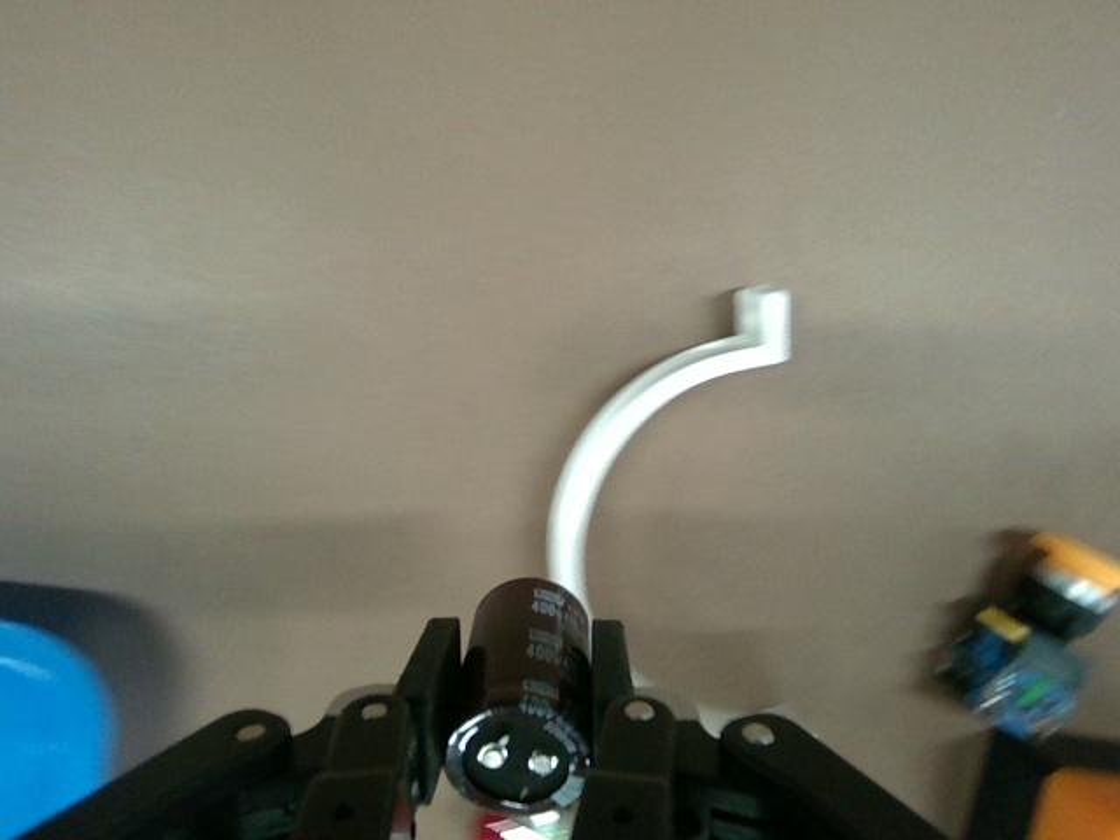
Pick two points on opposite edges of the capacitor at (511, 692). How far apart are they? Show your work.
Physical size ≈ 2.5 cm
Edge pixels: (465, 684), (590, 708)
Size in the image = sqrt((590 - 465)^2 + (708 - 684)^2) = 127 px
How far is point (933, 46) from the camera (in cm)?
25.2
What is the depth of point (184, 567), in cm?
25.3
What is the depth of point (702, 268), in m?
0.256
